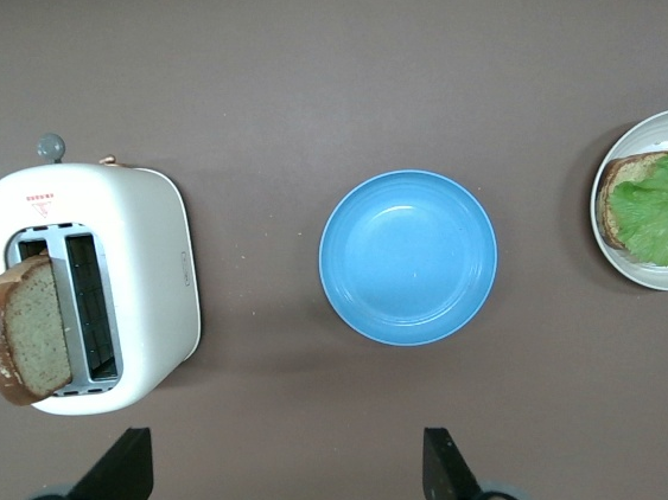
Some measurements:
Break down the path from the hand to the blue plate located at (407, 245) into its three gripper-frame parts.
A. right 11 cm, up 5 cm, forward 37 cm B. right 11 cm, down 5 cm, forward 37 cm C. left 11 cm, up 5 cm, forward 37 cm D. left 11 cm, down 5 cm, forward 37 cm
Answer: A
Camera frame question: should the TCP go up or down to point at the toaster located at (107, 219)?
A. down B. up
Answer: B
Find the left/right offset of the toaster relative to the tips of the gripper.
A. left 17 cm B. right 17 cm
Answer: A
The bread slice located at (20, 326), left of the hand or right of it?
A. right B. left
Answer: B
Would the hand remain short of the bread slice located at (20, 326) following a 38 cm forward move along its axis?
A. No B. Yes
Answer: A
